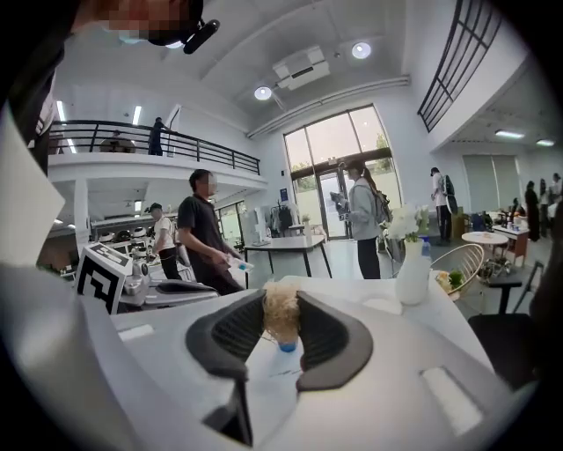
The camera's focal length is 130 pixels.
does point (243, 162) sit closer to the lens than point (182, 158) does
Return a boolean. False
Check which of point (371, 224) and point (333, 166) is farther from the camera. point (333, 166)
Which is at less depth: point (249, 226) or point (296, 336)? point (296, 336)
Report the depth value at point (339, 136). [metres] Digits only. 3.77
